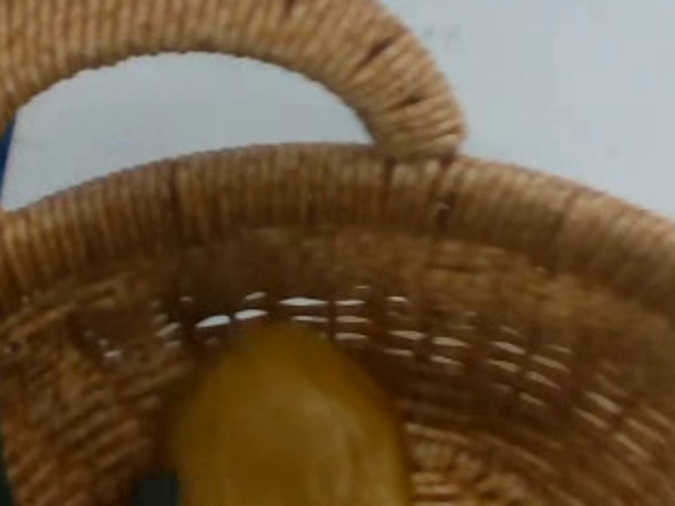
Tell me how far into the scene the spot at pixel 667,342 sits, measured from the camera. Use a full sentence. Measured from the camera, the spot at pixel 667,342 is 24.7 cm away.
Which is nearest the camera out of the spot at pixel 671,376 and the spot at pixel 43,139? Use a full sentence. Of the spot at pixel 671,376 and the spot at pixel 43,139, the one in front from the camera's view is the spot at pixel 671,376.
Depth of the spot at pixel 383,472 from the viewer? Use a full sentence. In this image, the depth of the spot at pixel 383,472 is roughly 25.7 cm.
